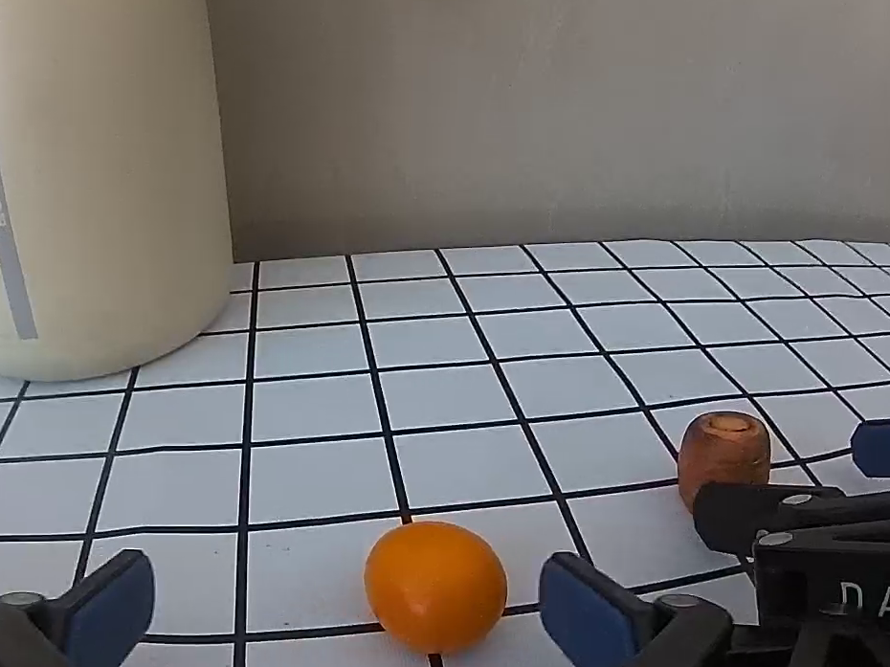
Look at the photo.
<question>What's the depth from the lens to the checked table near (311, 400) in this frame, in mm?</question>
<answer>roughly 258 millimetres</answer>
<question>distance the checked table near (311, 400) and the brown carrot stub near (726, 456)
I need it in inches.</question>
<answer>roughly 5.6 inches</answer>
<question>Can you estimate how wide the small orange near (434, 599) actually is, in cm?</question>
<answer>roughly 3.3 centimetres</answer>
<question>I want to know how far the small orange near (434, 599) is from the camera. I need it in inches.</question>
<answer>roughly 6.0 inches</answer>
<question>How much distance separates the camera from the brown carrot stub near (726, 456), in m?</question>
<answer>roughly 0.179 metres</answer>
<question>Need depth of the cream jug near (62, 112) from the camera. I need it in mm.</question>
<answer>roughly 219 millimetres</answer>
